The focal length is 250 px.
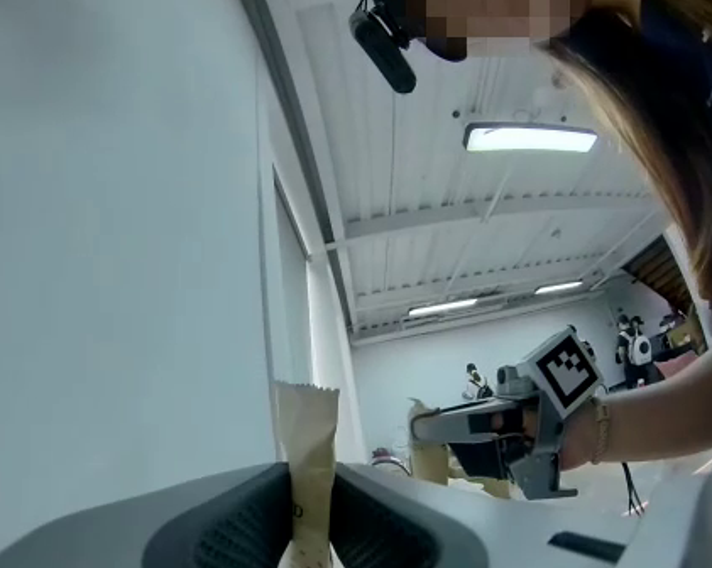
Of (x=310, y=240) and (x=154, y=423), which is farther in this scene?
(x=310, y=240)

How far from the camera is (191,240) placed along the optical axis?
182 millimetres

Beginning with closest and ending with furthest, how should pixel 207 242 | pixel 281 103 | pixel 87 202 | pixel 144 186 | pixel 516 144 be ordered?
pixel 87 202
pixel 144 186
pixel 207 242
pixel 281 103
pixel 516 144

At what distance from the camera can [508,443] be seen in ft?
0.726

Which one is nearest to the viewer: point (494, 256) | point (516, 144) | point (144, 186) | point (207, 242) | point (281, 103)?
point (144, 186)

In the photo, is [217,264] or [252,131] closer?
[217,264]

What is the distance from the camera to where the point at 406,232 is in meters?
2.777

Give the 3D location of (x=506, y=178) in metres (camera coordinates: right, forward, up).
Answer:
(1.408, 2.296, 1.021)

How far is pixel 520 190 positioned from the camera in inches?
106.53

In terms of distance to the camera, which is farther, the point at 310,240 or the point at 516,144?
the point at 310,240

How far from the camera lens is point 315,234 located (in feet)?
7.234

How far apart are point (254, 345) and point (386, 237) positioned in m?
2.634

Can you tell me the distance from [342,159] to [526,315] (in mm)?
4598

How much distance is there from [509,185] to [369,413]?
4172 millimetres

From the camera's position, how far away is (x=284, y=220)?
1.780 metres

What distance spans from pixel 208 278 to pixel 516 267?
507.8cm

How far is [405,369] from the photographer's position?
4.629m

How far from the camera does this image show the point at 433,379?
4.549m

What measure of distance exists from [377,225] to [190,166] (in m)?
2.583

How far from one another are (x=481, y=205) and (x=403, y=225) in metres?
0.922

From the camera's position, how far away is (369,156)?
204.2 cm

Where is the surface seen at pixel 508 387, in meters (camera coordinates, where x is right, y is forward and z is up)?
(0.179, 0.263, -0.110)

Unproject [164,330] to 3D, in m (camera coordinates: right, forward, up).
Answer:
(-0.113, 0.124, -0.023)
